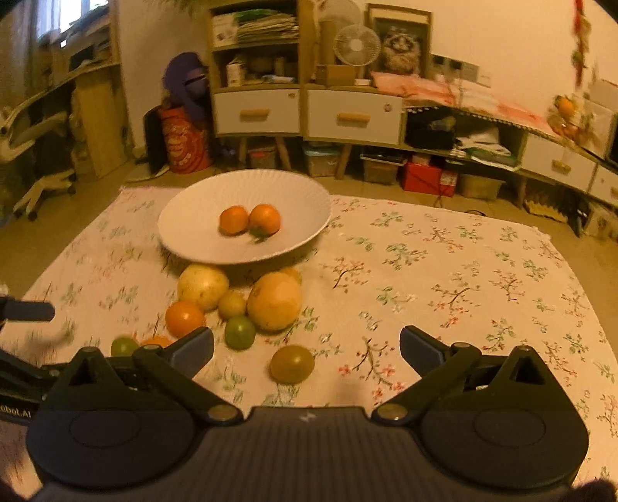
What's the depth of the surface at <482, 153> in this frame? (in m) 0.902
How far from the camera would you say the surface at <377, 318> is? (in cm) 25.3
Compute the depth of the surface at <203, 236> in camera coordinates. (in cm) 33.1
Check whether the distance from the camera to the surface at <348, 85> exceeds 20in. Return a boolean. True
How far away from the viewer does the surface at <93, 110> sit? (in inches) 46.1
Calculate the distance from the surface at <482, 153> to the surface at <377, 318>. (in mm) 1010
